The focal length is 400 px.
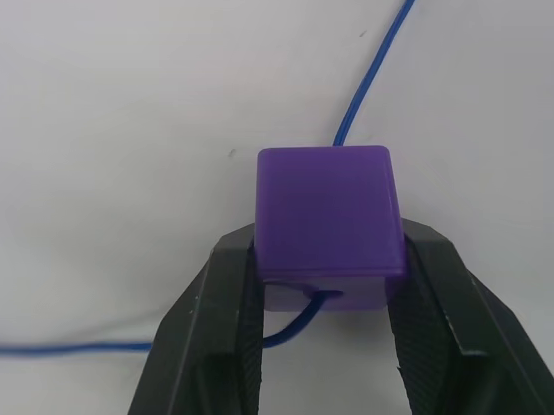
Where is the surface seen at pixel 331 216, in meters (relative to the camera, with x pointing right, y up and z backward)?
(0.011, -0.002, -0.077)

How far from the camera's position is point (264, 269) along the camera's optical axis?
0.075 m

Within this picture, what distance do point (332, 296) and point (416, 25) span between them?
0.268ft

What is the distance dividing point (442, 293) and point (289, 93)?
2.99 inches

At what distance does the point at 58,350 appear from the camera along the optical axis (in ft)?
0.361

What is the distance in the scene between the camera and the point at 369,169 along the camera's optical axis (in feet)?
0.269

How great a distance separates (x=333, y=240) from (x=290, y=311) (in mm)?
21

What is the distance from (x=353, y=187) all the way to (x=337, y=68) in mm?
52

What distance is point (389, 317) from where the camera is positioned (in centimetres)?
8.2

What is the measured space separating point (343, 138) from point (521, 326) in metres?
0.065

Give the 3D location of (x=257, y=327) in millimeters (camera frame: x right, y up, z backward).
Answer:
(-4, -23, -77)

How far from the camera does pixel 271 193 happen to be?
0.081m

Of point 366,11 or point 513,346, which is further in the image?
point 366,11

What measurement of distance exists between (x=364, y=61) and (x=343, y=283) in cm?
7.1

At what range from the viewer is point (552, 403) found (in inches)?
2.17

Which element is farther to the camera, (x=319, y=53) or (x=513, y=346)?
(x=319, y=53)

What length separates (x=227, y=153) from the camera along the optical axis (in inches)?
4.53

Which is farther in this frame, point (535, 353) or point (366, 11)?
point (366, 11)

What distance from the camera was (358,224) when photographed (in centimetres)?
7.5

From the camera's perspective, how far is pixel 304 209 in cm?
7.8

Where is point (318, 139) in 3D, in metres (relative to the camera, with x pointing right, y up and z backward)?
(0.012, 0.020, -0.114)
